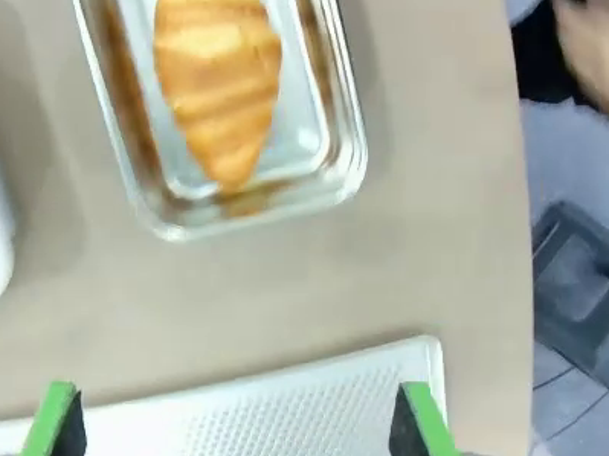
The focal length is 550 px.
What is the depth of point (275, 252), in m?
0.359
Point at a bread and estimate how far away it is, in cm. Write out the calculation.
Pixel: (219, 57)
Edge pixels: (154, 65), (281, 65)
Apparent span = 281 - 154 = 127 px
Physical span ~ 6.8 cm
Depth = focal length * physical span / apparent span = 550 * 6.8 / 127 = 29.4 cm
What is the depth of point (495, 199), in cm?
35.1
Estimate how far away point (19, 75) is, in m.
0.318
